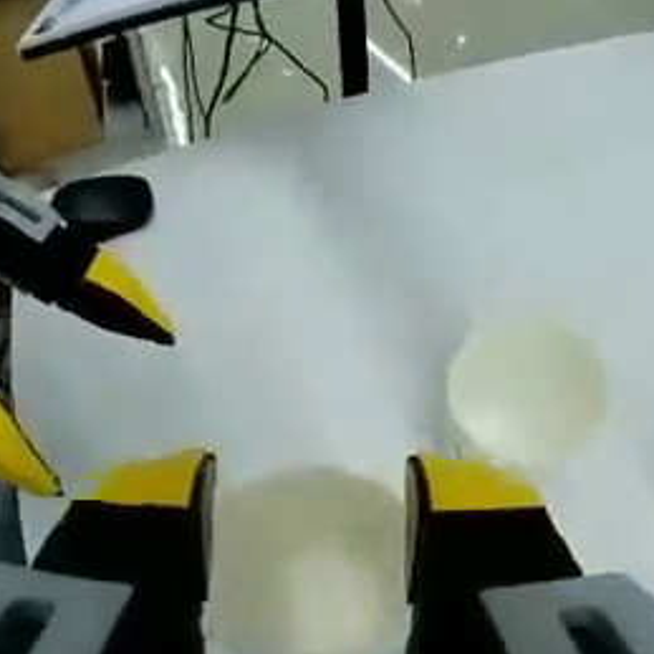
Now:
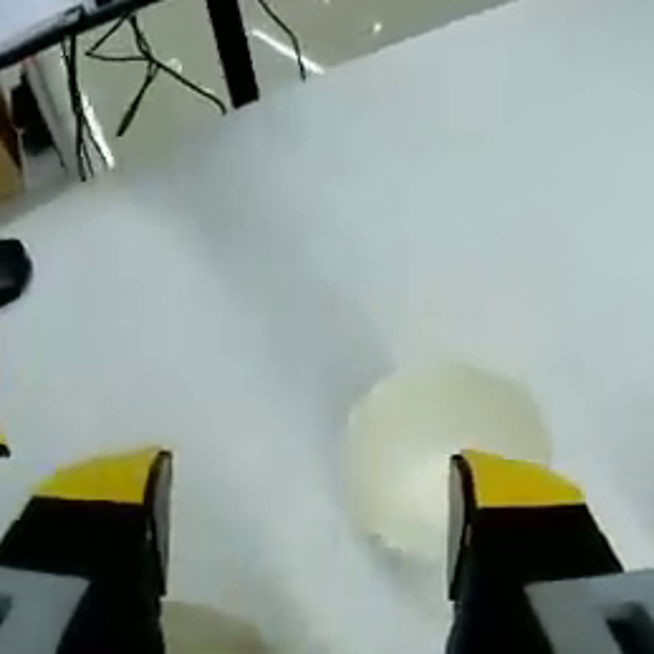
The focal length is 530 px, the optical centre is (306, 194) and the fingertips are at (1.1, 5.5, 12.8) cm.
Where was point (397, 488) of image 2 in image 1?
[478, 426]
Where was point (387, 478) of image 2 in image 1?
[470, 417]
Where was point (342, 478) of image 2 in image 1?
[430, 415]
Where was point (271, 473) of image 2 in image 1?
[362, 404]
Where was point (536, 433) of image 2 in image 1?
[598, 392]
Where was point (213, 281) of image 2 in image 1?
[320, 239]
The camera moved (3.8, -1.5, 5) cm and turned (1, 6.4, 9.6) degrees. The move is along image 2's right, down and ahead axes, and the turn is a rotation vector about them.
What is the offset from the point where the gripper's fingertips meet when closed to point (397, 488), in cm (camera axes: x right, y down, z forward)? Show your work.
Match in image 1: (478, 426)
Lens distortion: too large to triangulate
Estimated depth ≈ 15.1 cm
Right of the camera ≈ 3.0 cm
Down from the camera ≈ 9.5 cm
From the fingertips = (right, down, depth) - fingertips = (3.0, 9.5, 15.1) - (1.1, 5.5, 12.8) = (1.9, 4.0, 2.3) cm
Between the fingers? no
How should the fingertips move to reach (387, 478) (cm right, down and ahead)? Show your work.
Match in image 1: (470, 417)
Lens distortion: too large to triangulate
Estimated depth ≈ 15.4 cm
Right of the camera ≈ 2.7 cm
Down from the camera ≈ 9.3 cm
From the fingertips = (right, down, depth) - fingertips = (2.7, 9.3, 15.4) - (1.1, 5.5, 12.8) = (1.6, 3.8, 2.6) cm
Between the fingers? no
